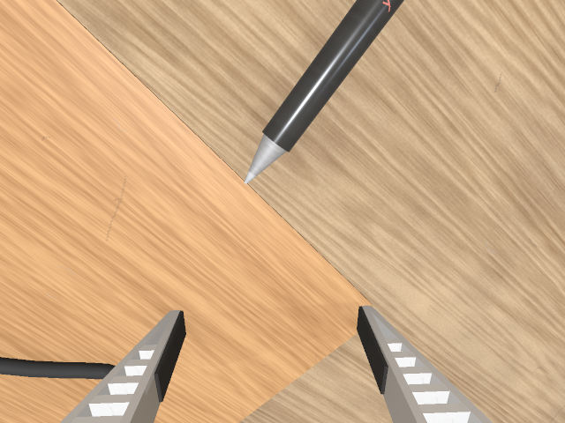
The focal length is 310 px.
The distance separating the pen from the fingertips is 0.089 m.
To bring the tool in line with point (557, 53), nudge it right.
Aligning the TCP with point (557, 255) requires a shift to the right.
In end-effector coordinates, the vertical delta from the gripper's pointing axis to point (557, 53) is 0.096 m up.
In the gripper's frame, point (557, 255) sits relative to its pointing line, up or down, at 0.024 m up.
